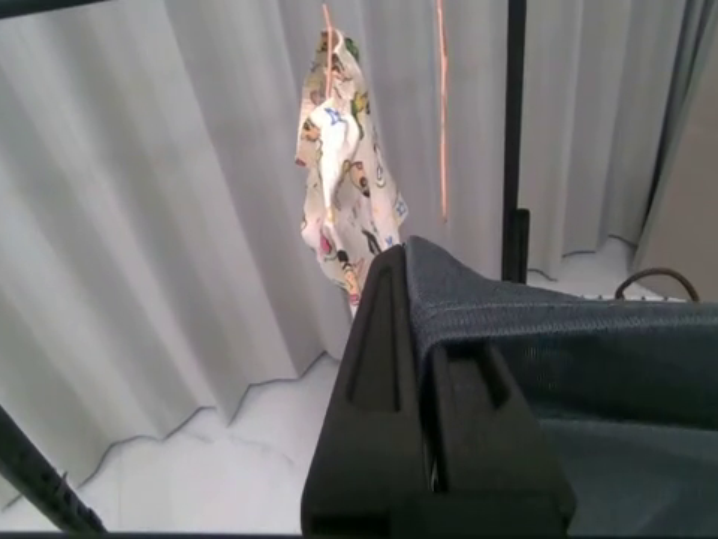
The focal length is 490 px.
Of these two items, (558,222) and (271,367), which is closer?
(271,367)

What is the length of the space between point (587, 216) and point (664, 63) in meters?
0.547

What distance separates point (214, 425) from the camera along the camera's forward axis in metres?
1.429

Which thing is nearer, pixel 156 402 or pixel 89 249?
pixel 89 249

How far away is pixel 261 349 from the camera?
144.6 centimetres

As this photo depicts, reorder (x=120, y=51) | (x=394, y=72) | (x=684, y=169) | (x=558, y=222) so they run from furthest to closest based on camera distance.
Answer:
(x=558, y=222), (x=684, y=169), (x=394, y=72), (x=120, y=51)

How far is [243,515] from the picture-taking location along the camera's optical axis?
119.0 cm

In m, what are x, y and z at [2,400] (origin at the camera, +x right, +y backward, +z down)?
(-0.828, -1.135, 0.304)

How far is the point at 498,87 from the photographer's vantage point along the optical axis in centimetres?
135.4

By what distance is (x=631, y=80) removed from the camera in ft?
5.039

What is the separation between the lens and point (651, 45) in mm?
1481

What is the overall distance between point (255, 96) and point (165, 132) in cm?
21.2

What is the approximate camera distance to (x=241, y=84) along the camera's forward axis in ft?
3.538

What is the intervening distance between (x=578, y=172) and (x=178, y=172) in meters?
1.334

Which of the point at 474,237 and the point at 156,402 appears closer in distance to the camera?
the point at 156,402

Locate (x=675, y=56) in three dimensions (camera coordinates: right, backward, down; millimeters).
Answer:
(978, -1488, -660)

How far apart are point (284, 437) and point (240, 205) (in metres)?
0.650

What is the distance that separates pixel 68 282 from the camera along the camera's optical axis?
1.124m

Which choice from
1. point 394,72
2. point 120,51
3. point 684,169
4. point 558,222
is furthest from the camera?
point 558,222

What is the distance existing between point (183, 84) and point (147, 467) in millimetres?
1009

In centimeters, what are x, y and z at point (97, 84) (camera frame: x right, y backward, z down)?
(-52.1, -97.8, -37.0)

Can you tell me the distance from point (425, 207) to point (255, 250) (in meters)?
0.529

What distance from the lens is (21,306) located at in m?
1.118
